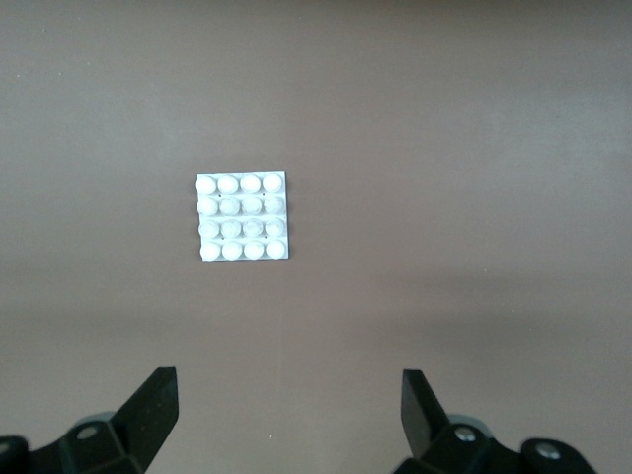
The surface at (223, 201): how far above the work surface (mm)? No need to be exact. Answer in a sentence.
Its height is 16 mm.

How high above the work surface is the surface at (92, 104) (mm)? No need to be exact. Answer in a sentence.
It's 0 mm up.

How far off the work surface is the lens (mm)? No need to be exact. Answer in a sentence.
The camera is at 559 mm.

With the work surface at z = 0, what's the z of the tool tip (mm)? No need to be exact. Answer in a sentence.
I'd estimate 405 mm.

